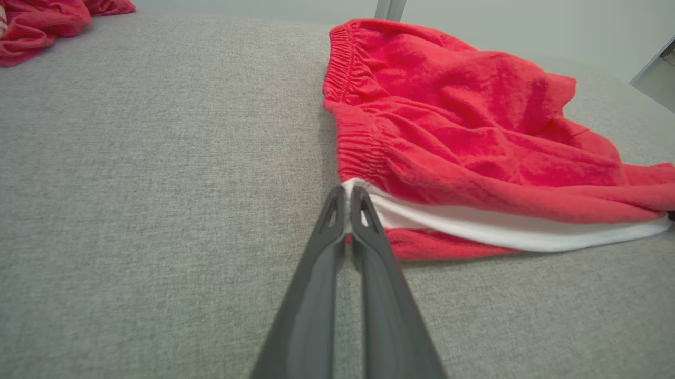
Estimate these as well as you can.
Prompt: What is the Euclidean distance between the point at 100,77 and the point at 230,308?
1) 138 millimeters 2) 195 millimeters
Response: 2

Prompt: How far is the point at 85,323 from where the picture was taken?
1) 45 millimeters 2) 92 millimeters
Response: 2

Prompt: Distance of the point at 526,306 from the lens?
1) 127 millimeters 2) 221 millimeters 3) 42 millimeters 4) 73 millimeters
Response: 1

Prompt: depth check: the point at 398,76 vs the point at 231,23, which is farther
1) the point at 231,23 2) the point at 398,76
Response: 1

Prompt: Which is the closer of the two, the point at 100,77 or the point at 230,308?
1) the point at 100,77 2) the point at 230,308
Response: 2

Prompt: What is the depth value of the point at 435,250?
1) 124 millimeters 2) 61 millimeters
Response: 1

